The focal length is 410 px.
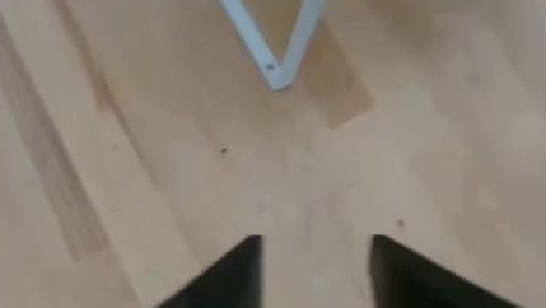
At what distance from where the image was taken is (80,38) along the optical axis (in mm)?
335

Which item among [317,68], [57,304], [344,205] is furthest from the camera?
[317,68]

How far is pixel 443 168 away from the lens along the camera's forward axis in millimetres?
349

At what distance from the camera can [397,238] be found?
32.5cm

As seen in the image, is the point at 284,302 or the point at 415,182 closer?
the point at 284,302

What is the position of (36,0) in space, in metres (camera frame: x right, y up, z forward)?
(-0.191, 0.123, 0.339)

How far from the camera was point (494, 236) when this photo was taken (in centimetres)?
33.8

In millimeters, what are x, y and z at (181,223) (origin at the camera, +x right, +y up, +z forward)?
(-68, -52, 304)

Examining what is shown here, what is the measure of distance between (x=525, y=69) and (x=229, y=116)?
0.935ft

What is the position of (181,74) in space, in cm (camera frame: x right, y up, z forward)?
(-7.4, 6.4, 33.9)

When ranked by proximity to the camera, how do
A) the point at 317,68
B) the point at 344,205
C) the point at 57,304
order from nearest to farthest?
the point at 57,304
the point at 344,205
the point at 317,68

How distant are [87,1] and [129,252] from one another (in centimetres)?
20.8

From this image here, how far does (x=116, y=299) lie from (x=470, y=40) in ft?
1.244

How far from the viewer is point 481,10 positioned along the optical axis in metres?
0.404

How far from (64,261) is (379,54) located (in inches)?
12.04

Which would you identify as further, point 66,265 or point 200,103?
point 200,103

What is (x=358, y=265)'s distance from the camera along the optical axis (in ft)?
1.031

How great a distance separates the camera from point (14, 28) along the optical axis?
329 mm

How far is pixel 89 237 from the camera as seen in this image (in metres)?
0.292

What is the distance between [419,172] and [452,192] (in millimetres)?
33

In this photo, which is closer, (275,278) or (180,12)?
(275,278)

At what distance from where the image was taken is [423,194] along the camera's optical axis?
0.339 m

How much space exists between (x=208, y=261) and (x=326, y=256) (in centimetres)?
9.0
